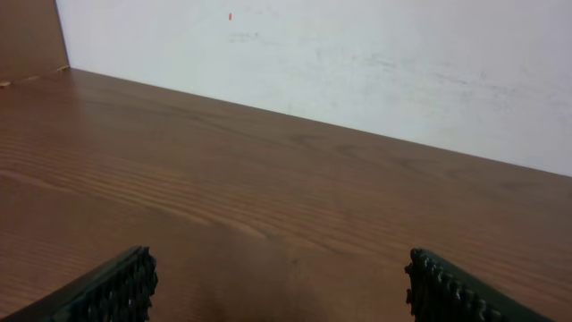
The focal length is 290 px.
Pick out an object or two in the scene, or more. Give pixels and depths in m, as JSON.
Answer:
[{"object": "white wall", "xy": [358, 62], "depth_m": 0.551}]

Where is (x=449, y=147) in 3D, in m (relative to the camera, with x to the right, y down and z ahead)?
(0.339, -0.030, 0.610)

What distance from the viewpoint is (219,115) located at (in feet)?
1.838

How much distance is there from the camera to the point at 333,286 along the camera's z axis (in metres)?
0.284

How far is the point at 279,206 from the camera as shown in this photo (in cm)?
37.0

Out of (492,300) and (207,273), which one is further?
(207,273)

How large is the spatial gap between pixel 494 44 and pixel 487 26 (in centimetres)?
3.5

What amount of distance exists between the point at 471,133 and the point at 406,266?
1.319 ft

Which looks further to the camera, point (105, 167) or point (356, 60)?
point (356, 60)

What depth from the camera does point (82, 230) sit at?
0.287 metres

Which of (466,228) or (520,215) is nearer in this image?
(466,228)

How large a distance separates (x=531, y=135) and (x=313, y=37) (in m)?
0.477

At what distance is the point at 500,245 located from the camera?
15.01 inches

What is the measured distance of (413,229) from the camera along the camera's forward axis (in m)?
0.377

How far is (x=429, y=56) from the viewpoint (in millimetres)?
530

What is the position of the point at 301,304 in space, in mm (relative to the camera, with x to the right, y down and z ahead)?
(12, 129, 262)

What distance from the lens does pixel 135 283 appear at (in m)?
0.082

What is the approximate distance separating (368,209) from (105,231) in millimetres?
312
